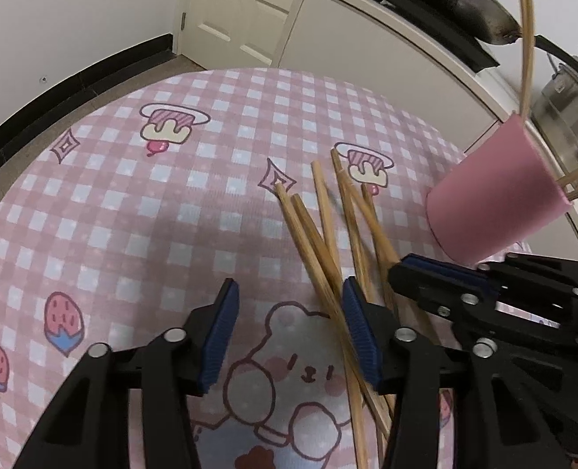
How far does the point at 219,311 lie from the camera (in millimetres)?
93

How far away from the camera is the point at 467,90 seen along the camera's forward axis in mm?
300

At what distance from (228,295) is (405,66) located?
1.374 feet

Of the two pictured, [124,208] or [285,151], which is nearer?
[124,208]

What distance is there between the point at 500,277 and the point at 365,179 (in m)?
0.121

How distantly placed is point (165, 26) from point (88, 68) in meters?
0.509

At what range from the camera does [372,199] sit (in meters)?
0.190

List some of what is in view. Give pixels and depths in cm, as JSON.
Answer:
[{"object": "white counter", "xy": [398, 42], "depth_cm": 31.3}]

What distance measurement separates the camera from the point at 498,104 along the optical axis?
11.07 inches

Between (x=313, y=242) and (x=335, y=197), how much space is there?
4.0cm

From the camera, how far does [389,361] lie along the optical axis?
0.072 meters

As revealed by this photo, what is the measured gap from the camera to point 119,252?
123 millimetres

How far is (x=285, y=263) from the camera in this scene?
0.150 meters

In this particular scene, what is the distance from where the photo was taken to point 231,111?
7.37 inches

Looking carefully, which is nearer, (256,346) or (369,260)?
(256,346)

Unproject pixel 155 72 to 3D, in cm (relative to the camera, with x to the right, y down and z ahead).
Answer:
(-72.5, -85.6, 113.7)

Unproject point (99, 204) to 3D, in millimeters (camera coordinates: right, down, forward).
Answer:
(-109, -15, 128)

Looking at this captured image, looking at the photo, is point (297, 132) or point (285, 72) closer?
point (297, 132)
